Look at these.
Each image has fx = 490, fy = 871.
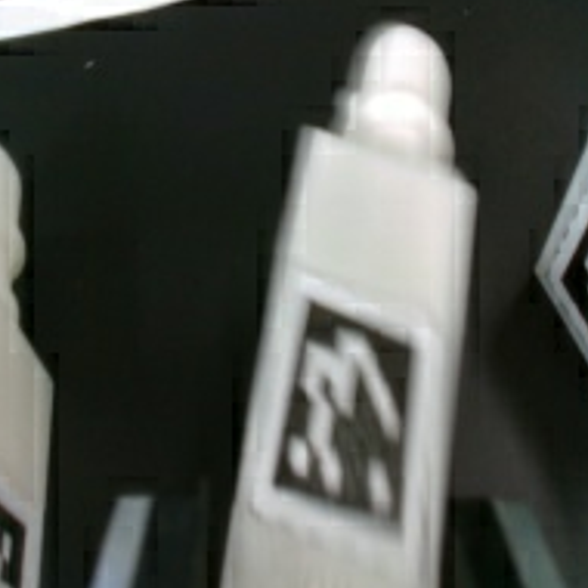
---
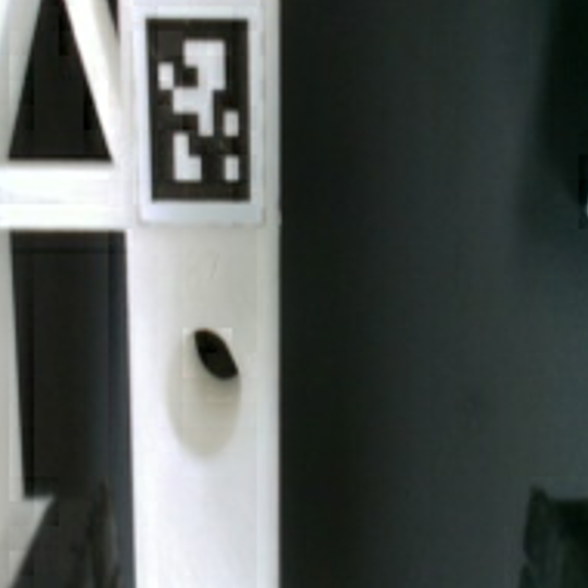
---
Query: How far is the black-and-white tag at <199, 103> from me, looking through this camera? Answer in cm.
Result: The black-and-white tag at <199, 103> sits about 9.5 cm away.
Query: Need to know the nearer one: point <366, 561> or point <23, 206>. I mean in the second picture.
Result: Closer: point <23, 206>
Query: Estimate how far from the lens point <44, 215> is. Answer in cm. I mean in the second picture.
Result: Its depth is about 10.3 cm.
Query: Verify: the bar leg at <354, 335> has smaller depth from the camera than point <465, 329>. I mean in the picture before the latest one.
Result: Yep
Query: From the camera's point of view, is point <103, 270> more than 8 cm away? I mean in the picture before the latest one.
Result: Yep
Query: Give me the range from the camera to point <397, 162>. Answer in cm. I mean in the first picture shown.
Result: It's about 9.1 cm away.
